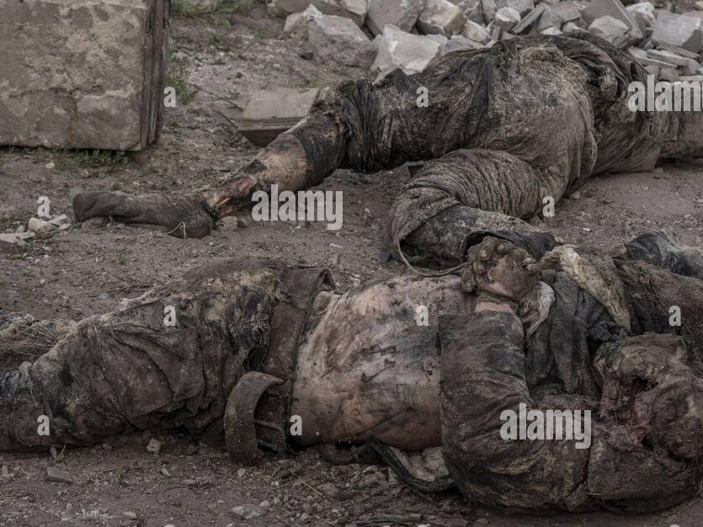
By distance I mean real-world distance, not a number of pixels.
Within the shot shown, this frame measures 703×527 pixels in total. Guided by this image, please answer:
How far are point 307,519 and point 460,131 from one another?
2.33 meters

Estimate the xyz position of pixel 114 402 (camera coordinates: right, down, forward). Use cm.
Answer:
(-65, 38, 324)

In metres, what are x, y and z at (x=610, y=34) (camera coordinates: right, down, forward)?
(1.42, -1.26, 6.59)

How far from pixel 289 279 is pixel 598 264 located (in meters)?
0.87

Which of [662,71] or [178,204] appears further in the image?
[662,71]

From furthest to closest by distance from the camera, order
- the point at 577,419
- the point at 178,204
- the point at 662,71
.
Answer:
1. the point at 662,71
2. the point at 178,204
3. the point at 577,419

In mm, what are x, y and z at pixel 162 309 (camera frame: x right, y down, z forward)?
(-515, 125, 3232)

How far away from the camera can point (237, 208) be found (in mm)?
4813

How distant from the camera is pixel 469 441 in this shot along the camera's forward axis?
9.86ft

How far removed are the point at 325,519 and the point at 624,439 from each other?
80 centimetres

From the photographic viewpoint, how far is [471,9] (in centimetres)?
685

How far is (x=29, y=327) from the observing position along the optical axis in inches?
140

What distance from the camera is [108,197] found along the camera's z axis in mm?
4669

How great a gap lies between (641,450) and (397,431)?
65 cm

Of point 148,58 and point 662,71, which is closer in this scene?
point 148,58

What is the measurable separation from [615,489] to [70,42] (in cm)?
316

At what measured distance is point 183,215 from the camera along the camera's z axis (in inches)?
185

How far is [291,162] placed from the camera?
4895 millimetres

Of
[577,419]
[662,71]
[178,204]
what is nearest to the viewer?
[577,419]

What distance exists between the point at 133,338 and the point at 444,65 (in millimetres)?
2406

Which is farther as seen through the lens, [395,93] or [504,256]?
[395,93]

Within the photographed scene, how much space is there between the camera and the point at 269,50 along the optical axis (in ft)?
21.6

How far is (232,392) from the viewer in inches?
127
